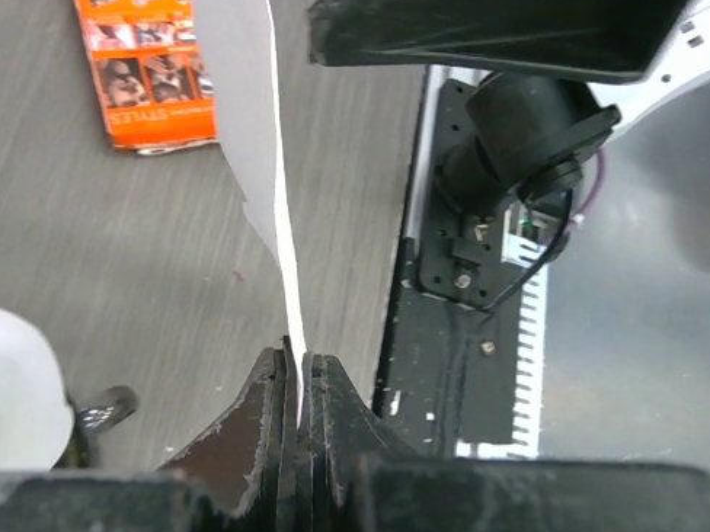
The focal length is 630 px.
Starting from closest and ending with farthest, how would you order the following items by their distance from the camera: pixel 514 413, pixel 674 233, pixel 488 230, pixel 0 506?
pixel 0 506, pixel 514 413, pixel 488 230, pixel 674 233

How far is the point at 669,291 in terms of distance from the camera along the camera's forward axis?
580 millimetres

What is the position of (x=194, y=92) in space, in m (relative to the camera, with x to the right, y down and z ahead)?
(-0.116, -0.124, 0.446)

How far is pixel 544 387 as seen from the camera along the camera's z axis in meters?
0.50

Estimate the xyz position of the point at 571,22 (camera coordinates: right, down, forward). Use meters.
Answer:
(0.050, -0.056, 0.151)

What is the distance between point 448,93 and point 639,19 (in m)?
0.41

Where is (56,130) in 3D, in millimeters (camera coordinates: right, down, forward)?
(-208, -95, 425)

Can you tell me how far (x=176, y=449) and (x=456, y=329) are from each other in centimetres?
22.5

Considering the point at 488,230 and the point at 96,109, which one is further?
the point at 488,230

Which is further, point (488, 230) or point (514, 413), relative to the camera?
point (488, 230)

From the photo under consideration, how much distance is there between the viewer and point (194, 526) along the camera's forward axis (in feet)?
0.11

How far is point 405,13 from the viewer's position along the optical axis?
0.14 metres

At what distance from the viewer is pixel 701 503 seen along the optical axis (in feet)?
0.11

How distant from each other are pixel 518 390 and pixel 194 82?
1.097 feet

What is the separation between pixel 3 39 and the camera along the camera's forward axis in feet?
1.42

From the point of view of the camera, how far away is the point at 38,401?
7.75 inches

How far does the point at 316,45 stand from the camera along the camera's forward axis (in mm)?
139

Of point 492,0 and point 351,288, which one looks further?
point 351,288

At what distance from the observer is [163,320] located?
1.350 ft

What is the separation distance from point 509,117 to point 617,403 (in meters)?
0.26

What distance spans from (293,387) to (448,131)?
45.5 cm

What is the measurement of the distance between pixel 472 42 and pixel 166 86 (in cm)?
34.1

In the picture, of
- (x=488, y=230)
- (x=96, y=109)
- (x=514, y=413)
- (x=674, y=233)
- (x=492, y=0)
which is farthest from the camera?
(x=674, y=233)
